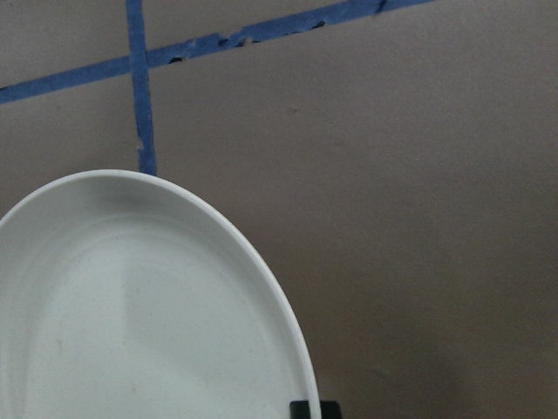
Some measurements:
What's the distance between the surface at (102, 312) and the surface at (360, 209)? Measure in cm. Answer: 13.9 centimetres
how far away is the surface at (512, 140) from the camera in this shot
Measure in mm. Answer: 169 millimetres
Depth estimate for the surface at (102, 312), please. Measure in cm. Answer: 20.4 centimetres
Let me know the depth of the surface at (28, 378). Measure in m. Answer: 0.213 metres
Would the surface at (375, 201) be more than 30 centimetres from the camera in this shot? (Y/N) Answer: N
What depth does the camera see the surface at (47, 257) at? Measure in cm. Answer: 20.5 centimetres
